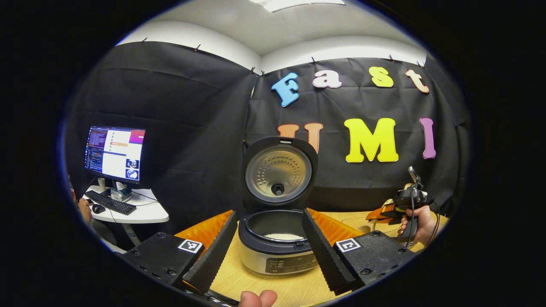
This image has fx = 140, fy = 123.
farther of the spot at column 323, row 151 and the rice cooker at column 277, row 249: spot at column 323, row 151
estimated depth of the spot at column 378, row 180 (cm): 57.0
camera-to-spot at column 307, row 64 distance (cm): 88.0
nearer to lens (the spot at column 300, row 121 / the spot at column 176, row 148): spot at column 176, row 148
